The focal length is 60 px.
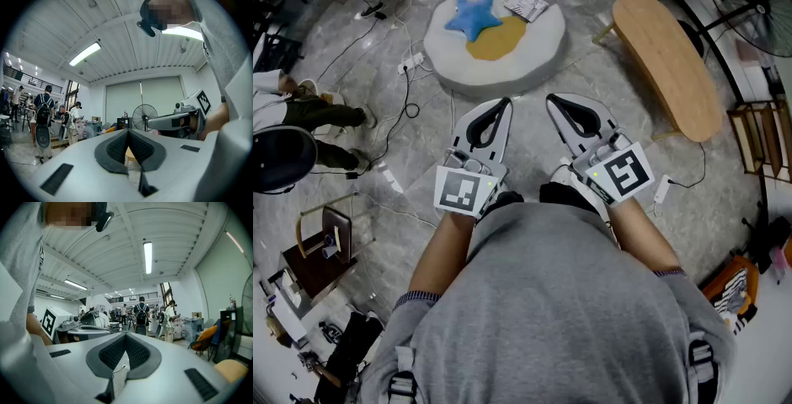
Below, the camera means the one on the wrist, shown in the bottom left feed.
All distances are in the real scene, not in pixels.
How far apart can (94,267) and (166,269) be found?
2.694m

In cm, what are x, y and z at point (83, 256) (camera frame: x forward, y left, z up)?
(128.9, 116.8, 127.8)

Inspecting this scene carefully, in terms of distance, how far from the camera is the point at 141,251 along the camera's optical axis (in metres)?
1.376

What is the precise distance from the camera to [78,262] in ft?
4.753

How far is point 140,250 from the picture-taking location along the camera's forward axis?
1339 mm

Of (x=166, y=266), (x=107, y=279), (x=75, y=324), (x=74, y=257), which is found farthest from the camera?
(x=107, y=279)

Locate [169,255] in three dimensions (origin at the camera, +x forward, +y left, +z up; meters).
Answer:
(1.420, -1.299, 1.438)

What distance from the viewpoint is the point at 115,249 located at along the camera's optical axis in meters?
1.255

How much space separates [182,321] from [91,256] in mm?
3920

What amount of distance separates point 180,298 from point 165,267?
1.782 metres

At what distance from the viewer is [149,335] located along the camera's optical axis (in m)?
2.368

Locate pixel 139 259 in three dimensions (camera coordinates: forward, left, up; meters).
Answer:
(1.553, -0.364, 1.241)

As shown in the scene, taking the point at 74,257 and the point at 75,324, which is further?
the point at 74,257

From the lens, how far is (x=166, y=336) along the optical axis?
1695mm

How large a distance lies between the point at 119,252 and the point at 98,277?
148.8 centimetres

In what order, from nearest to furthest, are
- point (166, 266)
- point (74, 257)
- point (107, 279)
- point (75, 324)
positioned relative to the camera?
1. point (75, 324)
2. point (74, 257)
3. point (166, 266)
4. point (107, 279)

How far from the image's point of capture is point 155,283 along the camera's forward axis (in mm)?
2763

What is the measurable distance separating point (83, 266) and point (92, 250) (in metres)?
0.785

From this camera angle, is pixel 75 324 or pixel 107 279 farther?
pixel 107 279

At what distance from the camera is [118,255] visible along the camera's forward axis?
57.84 inches

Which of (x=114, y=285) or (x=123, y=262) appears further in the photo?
(x=114, y=285)

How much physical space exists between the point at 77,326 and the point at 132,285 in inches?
123.67

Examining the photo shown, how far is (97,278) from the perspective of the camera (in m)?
2.408
